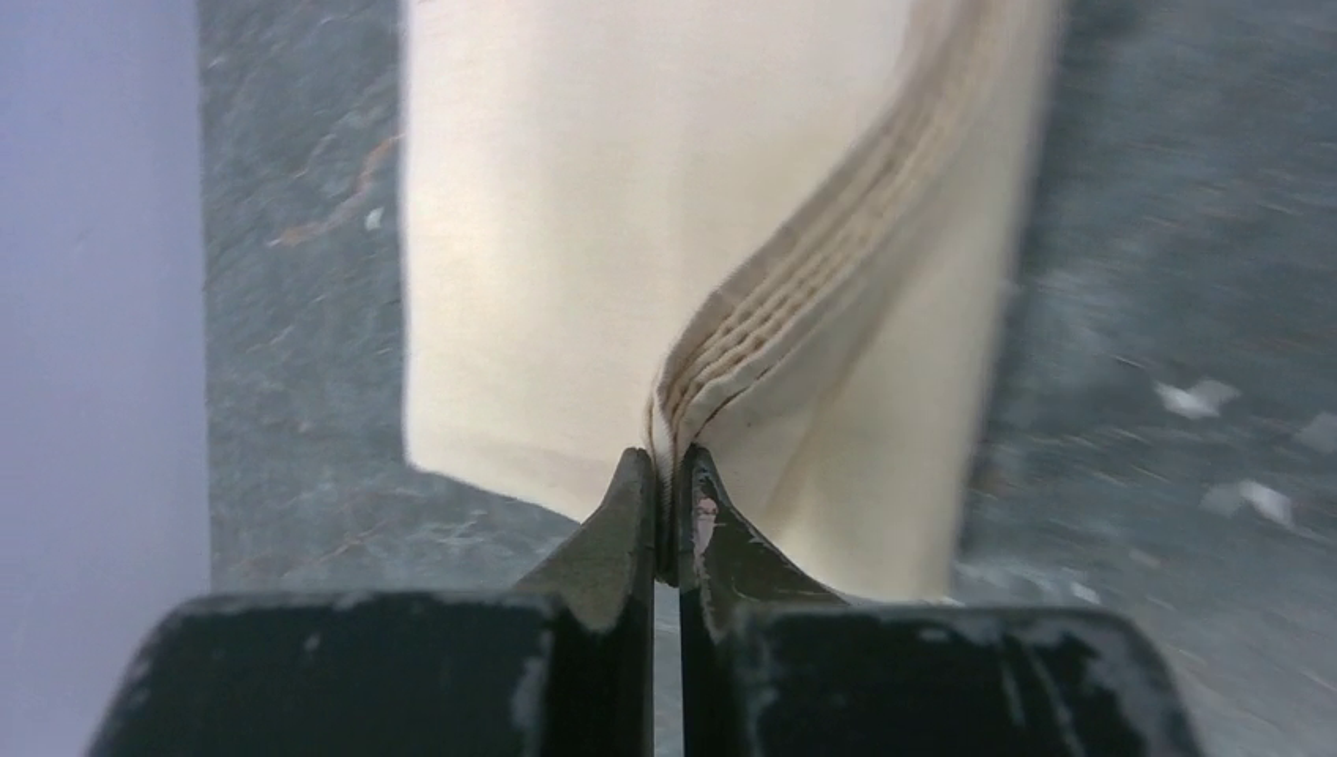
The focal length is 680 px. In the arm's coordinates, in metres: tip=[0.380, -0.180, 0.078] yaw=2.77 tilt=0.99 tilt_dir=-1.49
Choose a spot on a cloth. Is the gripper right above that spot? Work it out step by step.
Cloth: pixel (716, 182)
Spot straight below the gripper: (727, 452)
Offset right in the picture ≈ -0.023 m
Offset up in the picture ≈ 0.077 m
Picture right, in the arm's axes = (cos(yaw), sin(yaw)) = (cos(2.77), sin(2.77)) = (-0.932, 0.363)
Picture up, in the arm's axes = (-sin(yaw), cos(yaw)) = (-0.363, -0.932)
Move = offset right × picture right + offset up × picture up = -0.023 × (-0.932, 0.363) + 0.077 × (-0.363, -0.932) = (-0.007, -0.080) m
Goal = tip + move = (0.380, -0.180) + (-0.007, -0.080) = (0.373, -0.260) m
Distance to move = √((-0.007)² + (-0.080)²) = 0.080 m
Lined up (within 0.02 m)? 0.080 ≥ 0.02, so no
